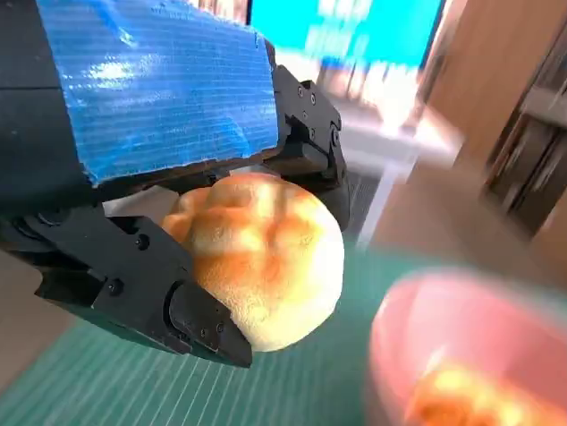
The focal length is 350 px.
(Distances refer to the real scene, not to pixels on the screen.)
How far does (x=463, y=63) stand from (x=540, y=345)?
271.5cm

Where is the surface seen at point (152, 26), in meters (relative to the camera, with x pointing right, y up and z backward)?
(-0.023, 0.033, -0.061)

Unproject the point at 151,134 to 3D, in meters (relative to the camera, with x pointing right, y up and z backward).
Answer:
(-0.024, 0.014, -0.063)

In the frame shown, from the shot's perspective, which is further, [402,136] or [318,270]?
[402,136]

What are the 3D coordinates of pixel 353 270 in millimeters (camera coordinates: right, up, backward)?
(88, -72, -438)

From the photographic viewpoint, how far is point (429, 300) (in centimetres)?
28.0

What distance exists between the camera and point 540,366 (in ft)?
0.854

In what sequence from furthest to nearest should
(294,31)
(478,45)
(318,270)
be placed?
(478,45)
(294,31)
(318,270)

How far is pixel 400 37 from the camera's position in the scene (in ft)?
2.895

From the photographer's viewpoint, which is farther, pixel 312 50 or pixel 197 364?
pixel 312 50

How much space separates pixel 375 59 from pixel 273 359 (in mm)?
847

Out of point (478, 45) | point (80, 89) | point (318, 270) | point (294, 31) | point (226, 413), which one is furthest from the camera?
point (478, 45)

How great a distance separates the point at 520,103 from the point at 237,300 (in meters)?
2.896

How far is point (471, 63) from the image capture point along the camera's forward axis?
2437mm

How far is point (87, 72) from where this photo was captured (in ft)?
0.177

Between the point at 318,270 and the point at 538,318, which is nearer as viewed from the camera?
the point at 318,270

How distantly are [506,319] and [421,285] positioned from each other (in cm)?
7.2

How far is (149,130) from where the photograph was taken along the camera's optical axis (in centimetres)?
6.3

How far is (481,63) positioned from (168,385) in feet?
9.313

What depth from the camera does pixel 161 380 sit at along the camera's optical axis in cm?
25.5

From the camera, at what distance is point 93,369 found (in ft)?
0.823

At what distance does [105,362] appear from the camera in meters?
0.258

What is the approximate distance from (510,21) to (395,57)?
1972 mm
